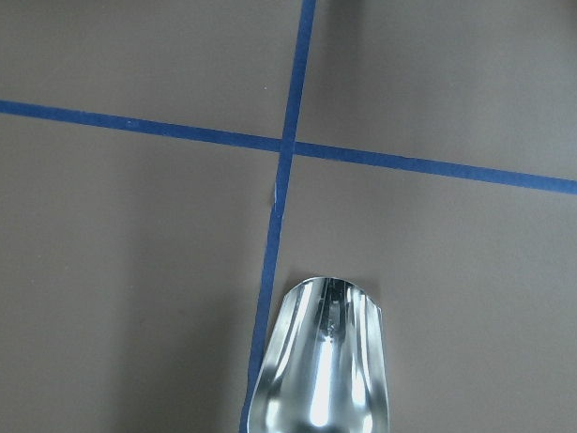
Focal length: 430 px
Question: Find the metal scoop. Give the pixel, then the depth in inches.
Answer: (x=320, y=363), 12 in

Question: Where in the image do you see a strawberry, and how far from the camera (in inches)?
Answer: I don't see any strawberry in this image.

